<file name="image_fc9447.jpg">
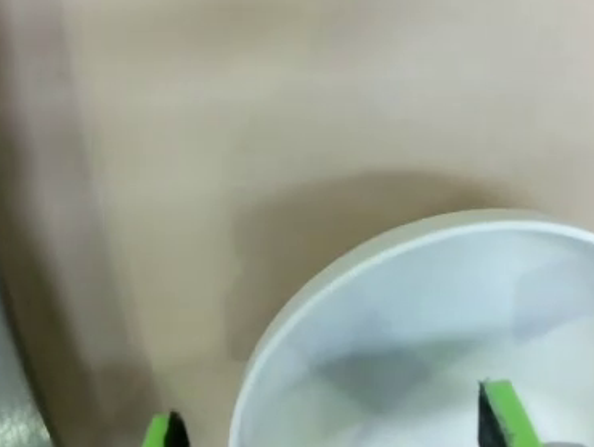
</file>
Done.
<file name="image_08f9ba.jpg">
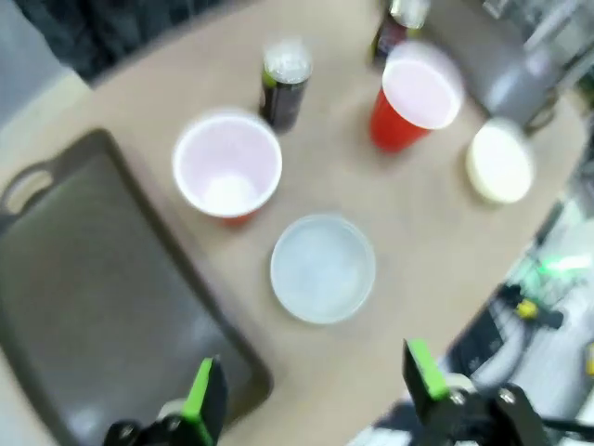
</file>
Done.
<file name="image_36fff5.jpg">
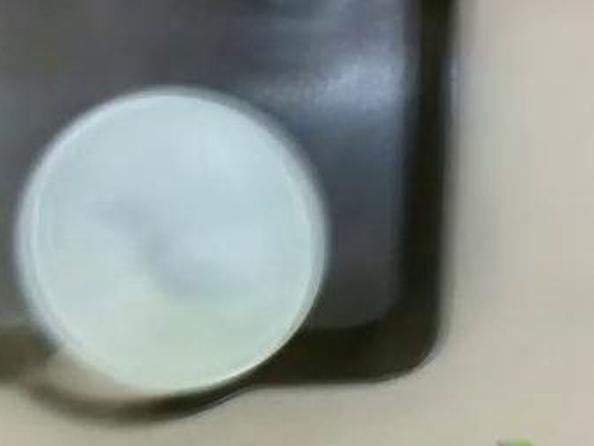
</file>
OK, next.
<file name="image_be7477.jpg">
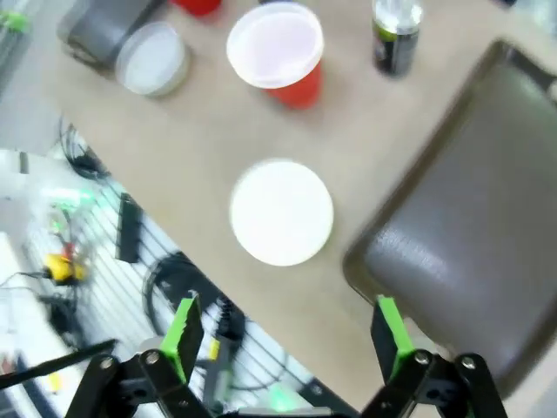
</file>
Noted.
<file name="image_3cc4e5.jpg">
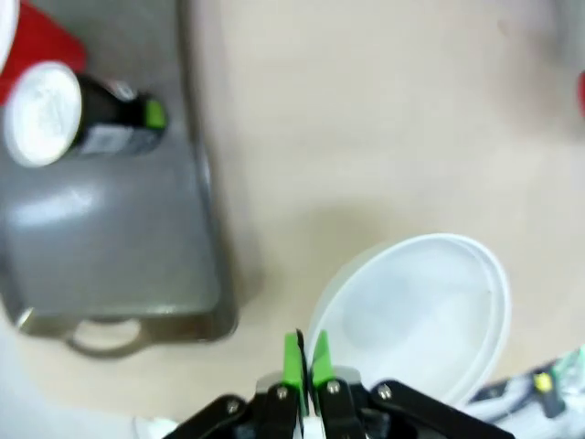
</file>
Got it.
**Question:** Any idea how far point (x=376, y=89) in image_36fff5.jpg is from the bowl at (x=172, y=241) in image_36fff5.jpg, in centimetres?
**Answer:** Roughly 11.2 cm.

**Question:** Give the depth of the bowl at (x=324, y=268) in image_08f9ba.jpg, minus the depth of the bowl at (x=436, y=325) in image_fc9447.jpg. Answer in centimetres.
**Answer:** 23.7 cm.

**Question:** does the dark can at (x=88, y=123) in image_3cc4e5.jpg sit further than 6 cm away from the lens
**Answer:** Yes.

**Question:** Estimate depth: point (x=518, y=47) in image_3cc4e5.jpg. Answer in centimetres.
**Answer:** Roughly 20.8 cm.

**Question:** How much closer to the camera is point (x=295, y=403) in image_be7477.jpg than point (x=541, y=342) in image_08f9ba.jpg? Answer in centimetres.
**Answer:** 8.2 cm.

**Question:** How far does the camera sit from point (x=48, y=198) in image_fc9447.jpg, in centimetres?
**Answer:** Roughly 14.9 cm.

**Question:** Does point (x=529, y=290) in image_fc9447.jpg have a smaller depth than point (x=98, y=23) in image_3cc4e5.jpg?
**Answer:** Yes.

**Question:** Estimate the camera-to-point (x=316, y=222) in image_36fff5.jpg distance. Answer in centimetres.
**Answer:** Roughly 28.1 cm.

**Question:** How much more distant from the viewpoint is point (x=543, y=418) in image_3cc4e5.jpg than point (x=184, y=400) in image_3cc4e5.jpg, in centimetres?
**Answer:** Roughly 17.7 cm.

